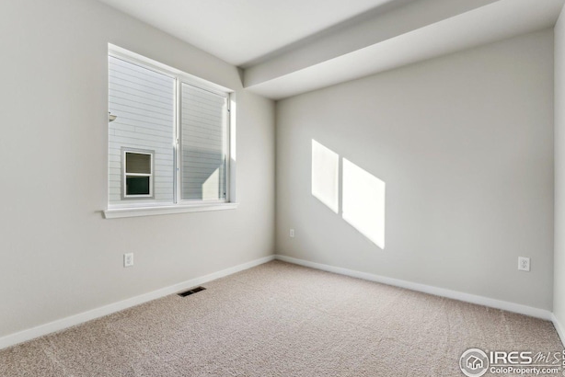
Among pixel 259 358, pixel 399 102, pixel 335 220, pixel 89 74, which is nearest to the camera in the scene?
pixel 259 358

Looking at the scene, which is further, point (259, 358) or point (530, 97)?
point (530, 97)

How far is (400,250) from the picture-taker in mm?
3005

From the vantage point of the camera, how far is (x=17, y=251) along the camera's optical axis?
1.87 meters

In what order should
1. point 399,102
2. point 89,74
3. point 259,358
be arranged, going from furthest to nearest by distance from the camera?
point 399,102
point 89,74
point 259,358

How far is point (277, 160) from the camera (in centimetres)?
409

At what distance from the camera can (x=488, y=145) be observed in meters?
2.50

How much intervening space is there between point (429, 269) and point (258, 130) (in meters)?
2.61

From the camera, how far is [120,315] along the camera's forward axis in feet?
7.53

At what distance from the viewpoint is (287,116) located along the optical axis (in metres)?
3.96

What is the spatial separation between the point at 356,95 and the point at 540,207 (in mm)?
2005

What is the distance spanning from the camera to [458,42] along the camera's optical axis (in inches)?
97.0

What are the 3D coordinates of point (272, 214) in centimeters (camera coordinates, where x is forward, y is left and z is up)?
(410, 14, -38)

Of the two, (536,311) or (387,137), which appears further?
(387,137)

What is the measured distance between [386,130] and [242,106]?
5.85ft

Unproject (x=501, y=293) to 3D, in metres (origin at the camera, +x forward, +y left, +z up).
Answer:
(2.46, -1.89, -0.91)

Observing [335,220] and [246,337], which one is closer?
[246,337]

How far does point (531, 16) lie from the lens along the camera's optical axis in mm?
2080

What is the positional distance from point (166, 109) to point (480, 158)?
9.99 feet

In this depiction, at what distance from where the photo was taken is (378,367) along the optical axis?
168 centimetres

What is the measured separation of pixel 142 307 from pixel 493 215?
3193 mm

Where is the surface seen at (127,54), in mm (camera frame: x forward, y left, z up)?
(2523, 1407, 1214)

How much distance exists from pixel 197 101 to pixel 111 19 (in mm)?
1064
